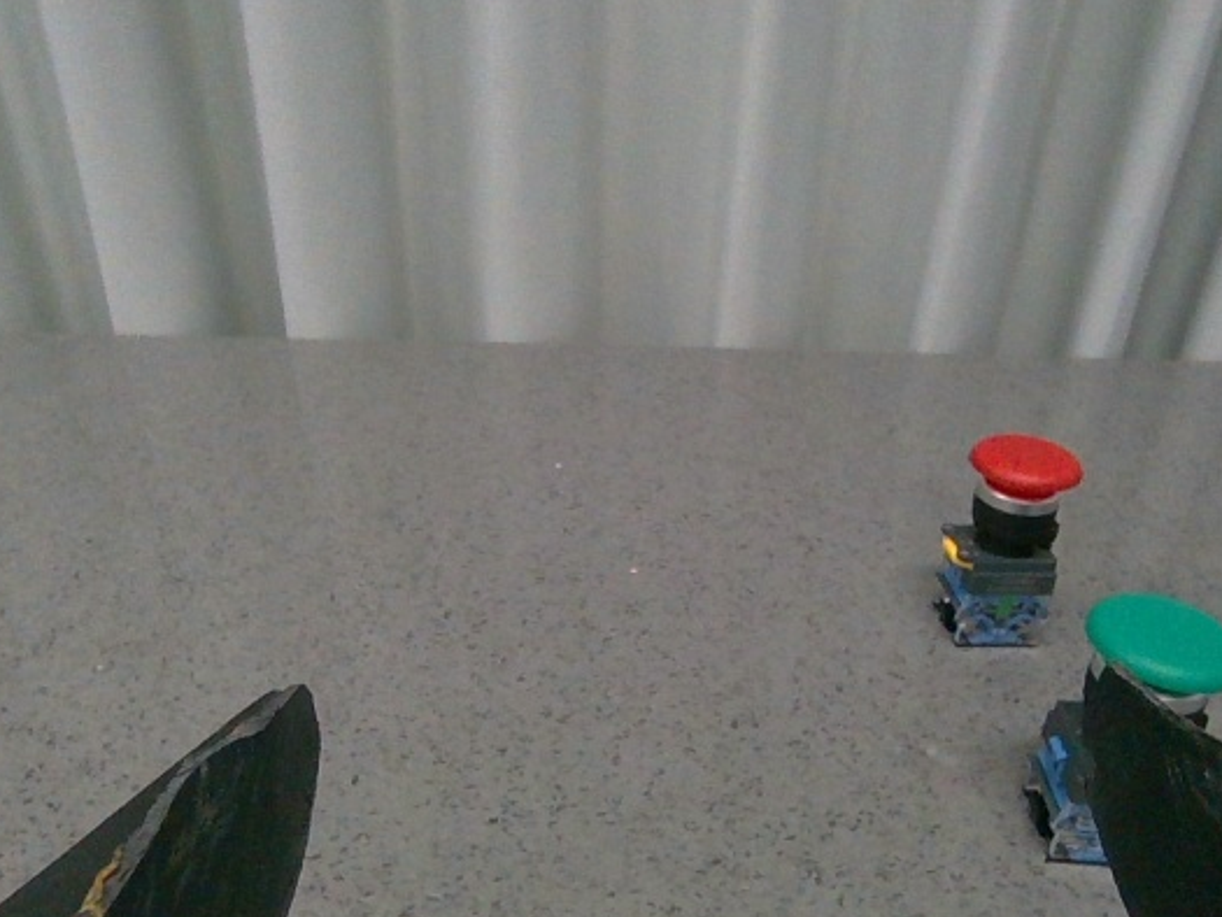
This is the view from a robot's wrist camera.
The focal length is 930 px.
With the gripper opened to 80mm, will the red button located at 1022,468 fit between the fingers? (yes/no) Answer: Yes
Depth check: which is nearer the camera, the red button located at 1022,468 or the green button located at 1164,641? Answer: green button
